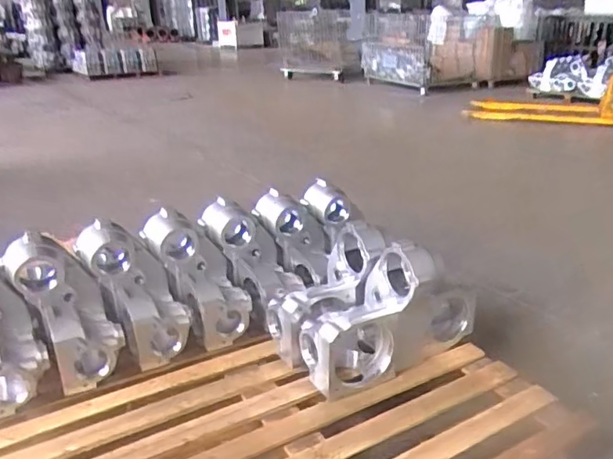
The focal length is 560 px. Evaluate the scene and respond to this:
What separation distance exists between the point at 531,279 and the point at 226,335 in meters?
1.170

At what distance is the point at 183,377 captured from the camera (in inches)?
53.20

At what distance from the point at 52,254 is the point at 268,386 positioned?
585mm

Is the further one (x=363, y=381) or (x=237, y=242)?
(x=237, y=242)

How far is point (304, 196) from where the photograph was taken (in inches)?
65.90

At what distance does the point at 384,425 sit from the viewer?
1.206m

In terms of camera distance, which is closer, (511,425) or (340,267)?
(511,425)

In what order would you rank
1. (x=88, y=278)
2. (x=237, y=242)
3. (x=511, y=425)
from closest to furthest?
(x=511, y=425) → (x=88, y=278) → (x=237, y=242)

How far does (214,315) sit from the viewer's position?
4.709 ft

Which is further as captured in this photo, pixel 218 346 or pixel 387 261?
pixel 218 346

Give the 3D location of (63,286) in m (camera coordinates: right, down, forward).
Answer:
(-0.564, 0.133, 1.334)

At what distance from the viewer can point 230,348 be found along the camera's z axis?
55.83 inches

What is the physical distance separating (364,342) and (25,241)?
812 millimetres

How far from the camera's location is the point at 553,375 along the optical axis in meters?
1.526

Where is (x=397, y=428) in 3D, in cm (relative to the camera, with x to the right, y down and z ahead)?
(19.8, 43.5, 120.9)

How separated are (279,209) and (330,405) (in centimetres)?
60.5

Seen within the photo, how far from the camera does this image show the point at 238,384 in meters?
1.325

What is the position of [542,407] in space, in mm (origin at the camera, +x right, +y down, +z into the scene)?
(526, 398, 1219)

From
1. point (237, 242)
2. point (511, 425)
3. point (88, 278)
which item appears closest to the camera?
point (511, 425)

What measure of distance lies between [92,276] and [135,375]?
262 millimetres

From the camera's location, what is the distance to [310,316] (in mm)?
1407

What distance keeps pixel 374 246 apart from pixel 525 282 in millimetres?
895

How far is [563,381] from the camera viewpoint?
1.505m
